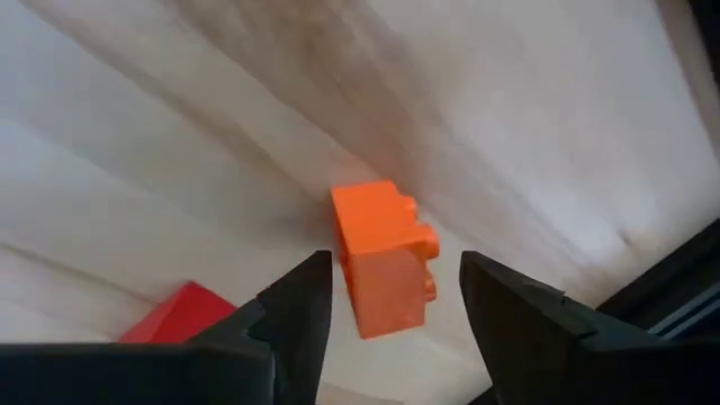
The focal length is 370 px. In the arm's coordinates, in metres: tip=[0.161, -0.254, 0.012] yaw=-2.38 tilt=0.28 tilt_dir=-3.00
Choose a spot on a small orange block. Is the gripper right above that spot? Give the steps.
Small orange block: at (377, 243)
Going straight down, the gripper lands at: (401, 266)
Offset right in the picture ≈ -0.010 m
Offset up in the picture ≈ 0.015 m
Picture right, in the arm's axes = (cos(yaw), sin(yaw)) = (cos(-2.38), sin(-2.38)) = (-0.724, -0.690)
Picture up, in the arm's axes = (-sin(yaw), cos(yaw)) = (0.690, -0.724)
Move = offset right * picture right + offset up * picture up = -0.010 * (-0.724, -0.690) + 0.015 * (0.690, -0.724) = (0.018, -0.004) m
Goal = tip + move = (0.161, -0.254) + (0.018, -0.004) = (0.179, -0.258) m
Distance to move = sqrt(0.018^2 + (-0.004)^2) = 0.018 m
Lined up (within 0.02 m)? 0.018 < 0.02, so yes
